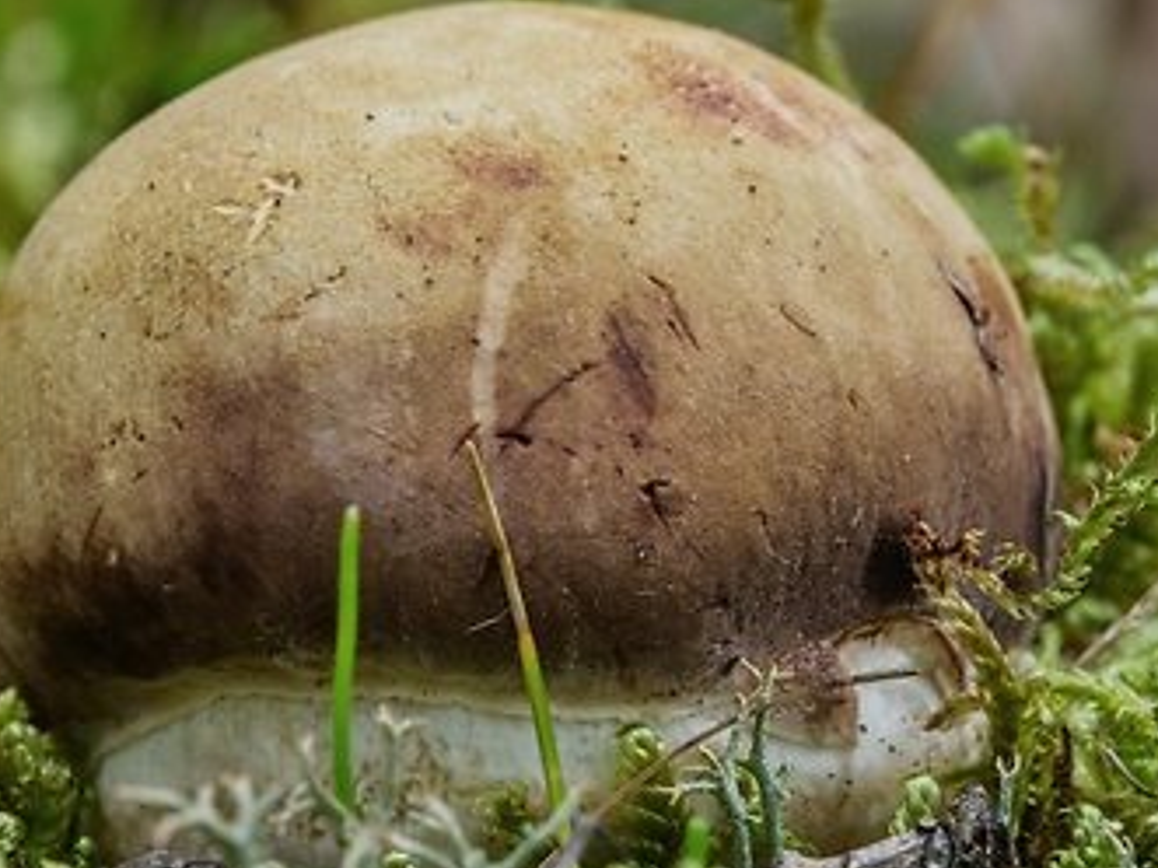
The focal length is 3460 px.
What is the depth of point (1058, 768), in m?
0.229
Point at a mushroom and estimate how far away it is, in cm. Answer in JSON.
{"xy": [530, 330], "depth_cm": 21.4}
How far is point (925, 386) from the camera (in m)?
0.223
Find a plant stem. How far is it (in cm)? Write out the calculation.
Position in the image: (523, 635)
Edge pixels: (474, 442), (561, 806)
Span in the image = √((561 - 474)² + (806 - 442)²) = 374 px
Real span ≈ 2.3 cm
Distance = focal length · real span / span in the image = 3460 · 2.3 / 374 = 21.3 cm
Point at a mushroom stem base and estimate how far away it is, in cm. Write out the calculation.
Position in the image: (491, 733)
Edge pixels: (92, 754), (981, 719)
Span in the image = √((981 - 92)² + (754 - 719)²) = 890 px
Real span ≈ 5.7 cm
Distance = focal length · real span / span in the image = 3460 · 5.7 / 890 = 22.2 cm
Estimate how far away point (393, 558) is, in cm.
21.4
